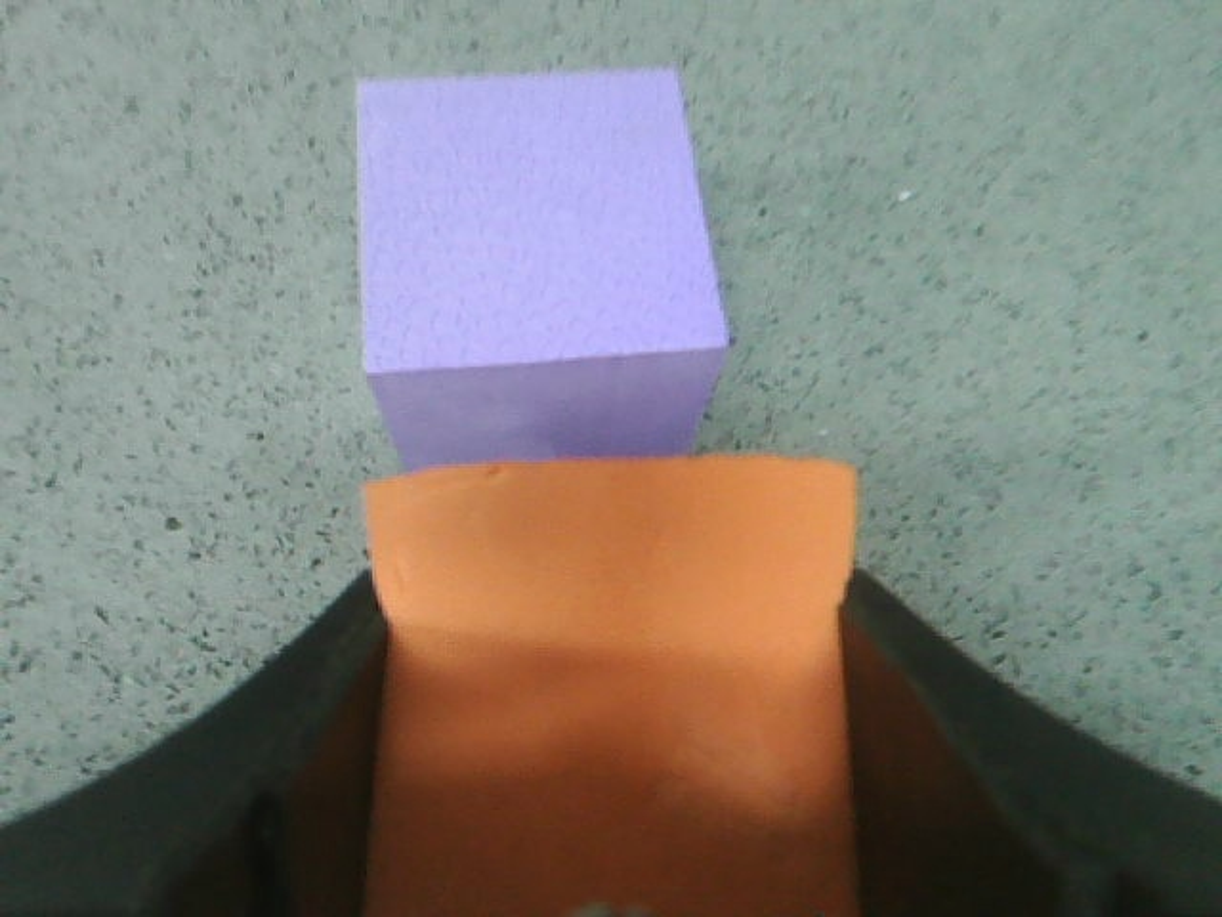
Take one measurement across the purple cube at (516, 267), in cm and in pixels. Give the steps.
Physical size ~ 5.9 cm
Endpoints: (361, 275), (710, 259)
Size in the image = sqrt((710 - 361)**2 + (275 - 259)**2) = 349 px
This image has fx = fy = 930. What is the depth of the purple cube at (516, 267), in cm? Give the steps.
Depth = focal length * physical size / size in the image = 930 * 5.9 / 349 = 15.7 cm
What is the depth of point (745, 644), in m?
0.103
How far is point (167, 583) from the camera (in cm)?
19.2
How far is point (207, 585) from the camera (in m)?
0.193
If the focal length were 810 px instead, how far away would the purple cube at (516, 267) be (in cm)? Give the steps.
Depth = focal length * physical size / size in the image = 810 * 5.9 / 349 = 13.7 cm
